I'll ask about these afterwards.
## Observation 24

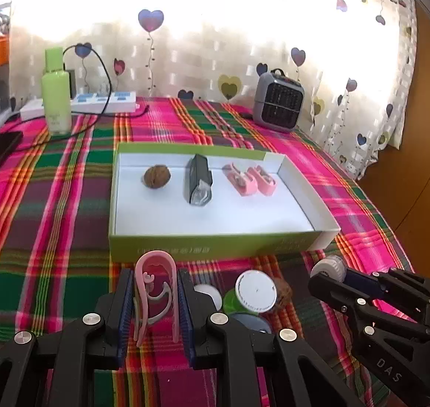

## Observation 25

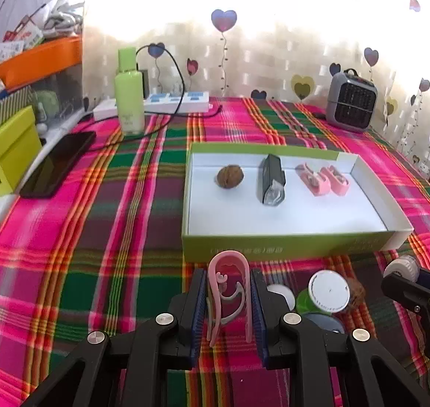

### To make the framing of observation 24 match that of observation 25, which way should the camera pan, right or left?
Left

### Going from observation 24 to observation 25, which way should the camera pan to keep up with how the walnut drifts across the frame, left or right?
Right

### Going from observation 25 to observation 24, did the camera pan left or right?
Right

